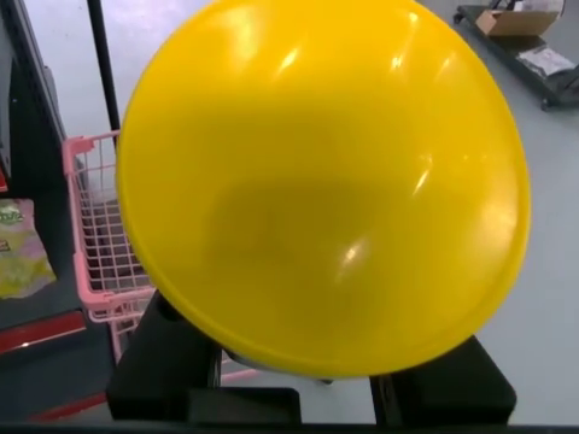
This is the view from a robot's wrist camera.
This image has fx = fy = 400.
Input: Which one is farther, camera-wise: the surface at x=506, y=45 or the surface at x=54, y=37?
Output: surface at x=506, y=45
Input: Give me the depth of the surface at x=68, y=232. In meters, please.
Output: 0.75
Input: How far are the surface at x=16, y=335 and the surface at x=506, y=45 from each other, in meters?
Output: 2.99
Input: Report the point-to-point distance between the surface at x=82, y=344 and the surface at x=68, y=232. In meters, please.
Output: 0.42
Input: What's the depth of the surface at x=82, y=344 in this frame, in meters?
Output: 1.01
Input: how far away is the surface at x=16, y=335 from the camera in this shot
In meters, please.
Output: 0.64
